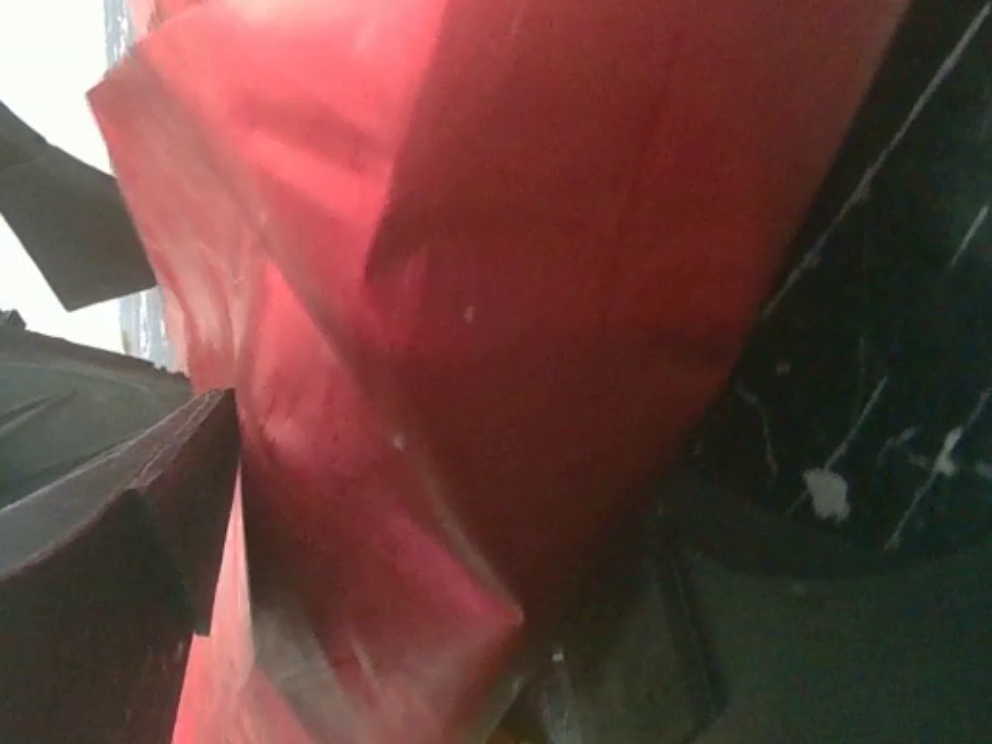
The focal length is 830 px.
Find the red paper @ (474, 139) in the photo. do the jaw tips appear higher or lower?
lower

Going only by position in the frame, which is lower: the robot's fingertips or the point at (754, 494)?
the point at (754, 494)

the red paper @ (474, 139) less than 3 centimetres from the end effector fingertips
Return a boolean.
false

